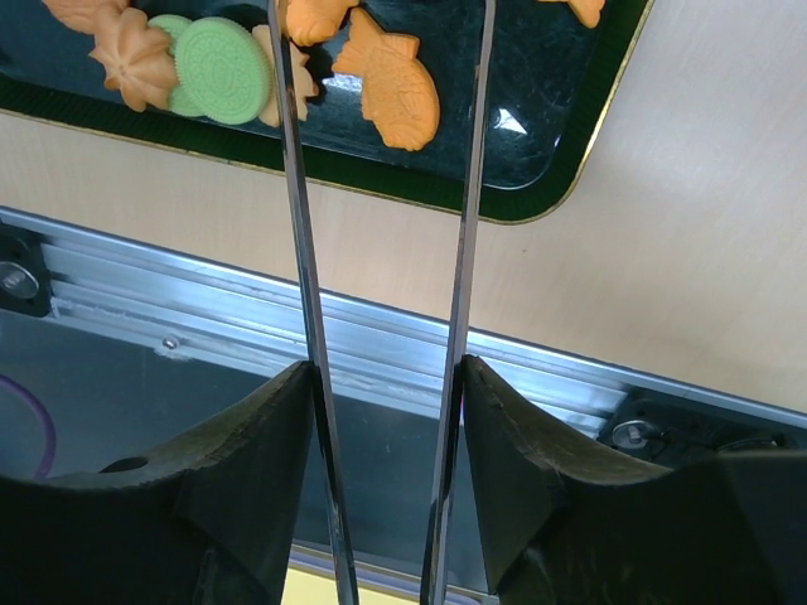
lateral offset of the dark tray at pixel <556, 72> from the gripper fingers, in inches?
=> 2.9 in to the right
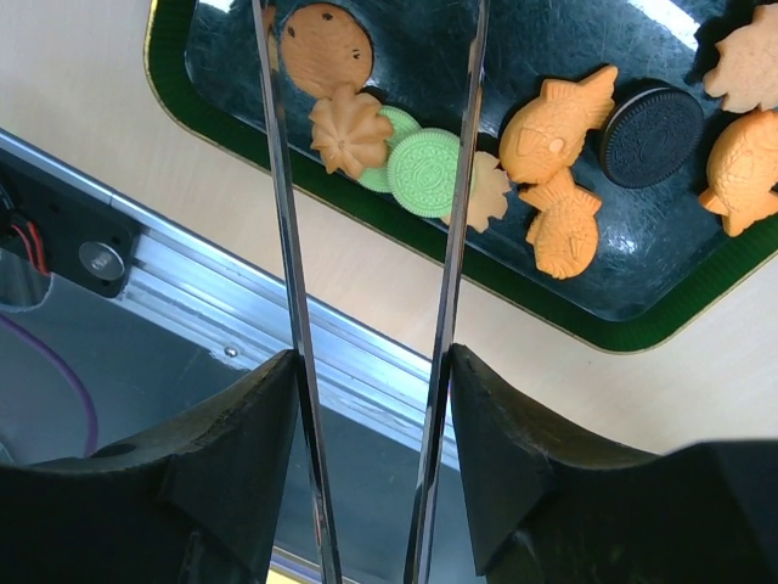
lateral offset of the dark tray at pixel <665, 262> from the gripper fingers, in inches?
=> 6.3 in to the right
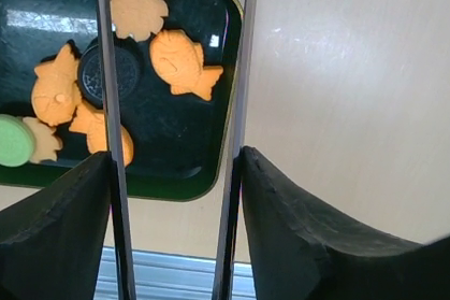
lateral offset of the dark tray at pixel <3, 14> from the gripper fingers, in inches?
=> 5.0 in to the left
